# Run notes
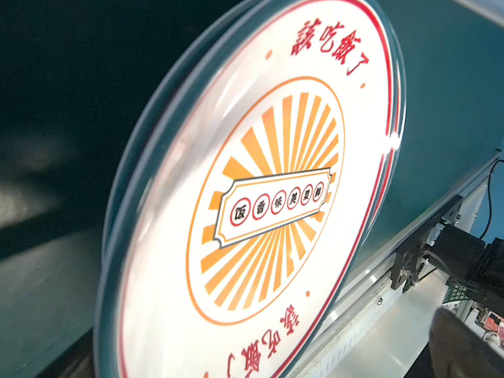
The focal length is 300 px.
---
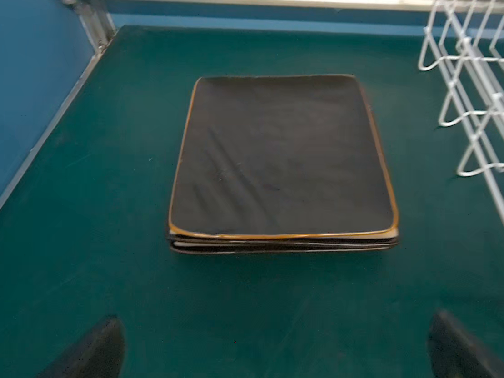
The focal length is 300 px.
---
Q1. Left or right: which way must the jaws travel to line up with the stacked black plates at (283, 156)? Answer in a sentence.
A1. Relative to my fingers, the stacked black plates at (283, 156) are on my right.

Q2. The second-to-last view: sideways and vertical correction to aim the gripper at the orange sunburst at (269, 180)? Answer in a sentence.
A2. To face the orange sunburst at (269, 180) head-on, the hand should translate 0.0in to the left and 0.3in up.

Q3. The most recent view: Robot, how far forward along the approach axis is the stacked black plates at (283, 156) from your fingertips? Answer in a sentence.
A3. Depth-wise, along the approach, the stacked black plates at (283, 156) lie in front of the fingers by 7.8in.

